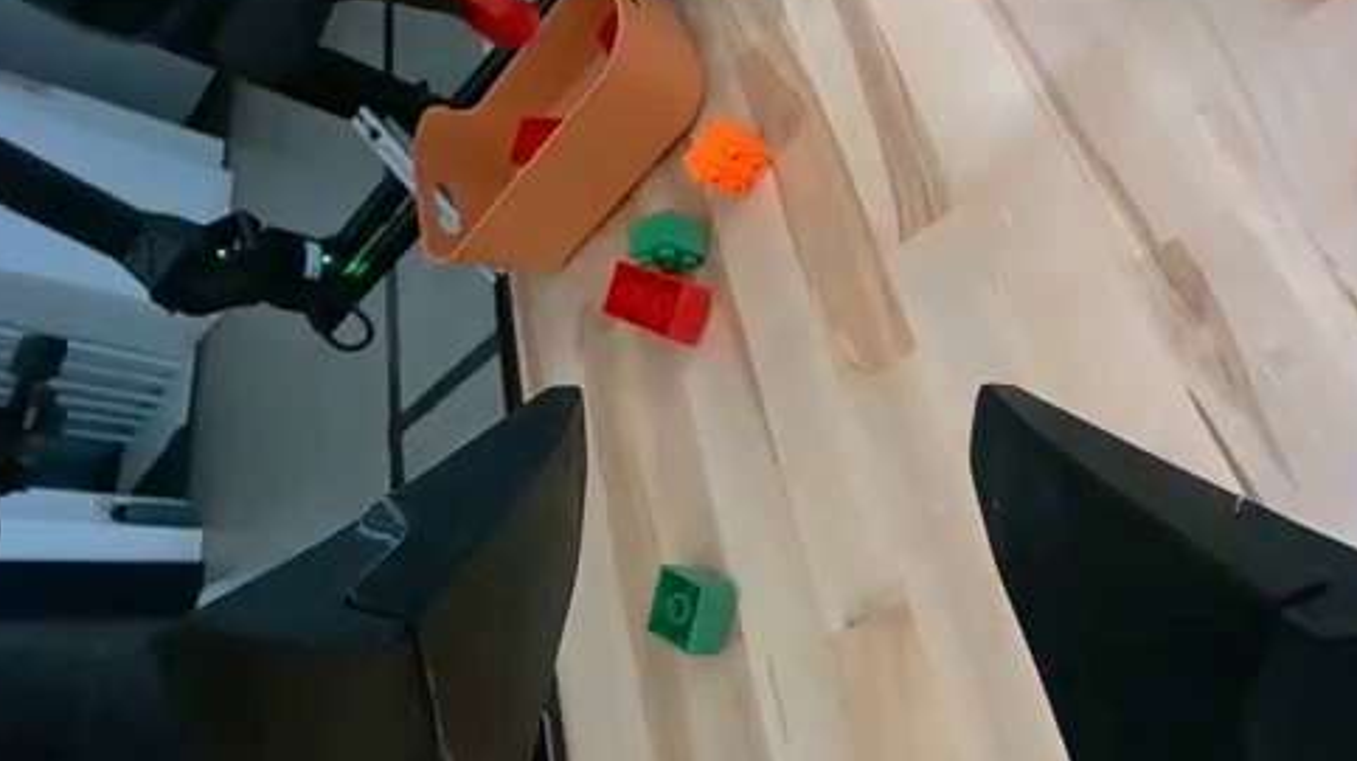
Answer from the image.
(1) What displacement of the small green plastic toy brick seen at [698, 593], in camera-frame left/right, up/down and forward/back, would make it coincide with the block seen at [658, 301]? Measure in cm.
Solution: Left: 2.2 cm / up: 13.1 cm / forward: 6.7 cm.
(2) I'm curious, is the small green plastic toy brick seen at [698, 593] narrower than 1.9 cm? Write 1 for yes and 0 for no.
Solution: 0
